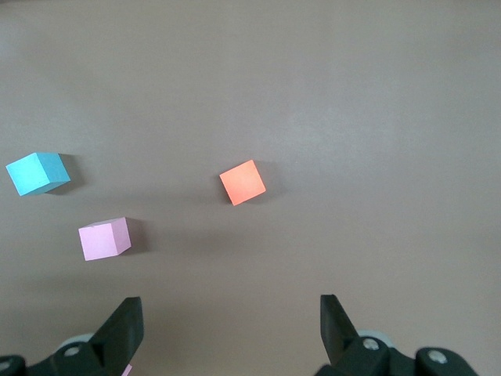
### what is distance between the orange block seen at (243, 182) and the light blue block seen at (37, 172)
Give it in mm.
About 358 millimetres

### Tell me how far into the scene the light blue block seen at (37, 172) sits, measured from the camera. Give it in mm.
About 521 millimetres

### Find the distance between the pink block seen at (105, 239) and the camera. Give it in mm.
About 531 millimetres

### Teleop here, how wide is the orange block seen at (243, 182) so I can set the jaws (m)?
About 0.06 metres

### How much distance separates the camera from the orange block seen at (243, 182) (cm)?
About 52 centimetres

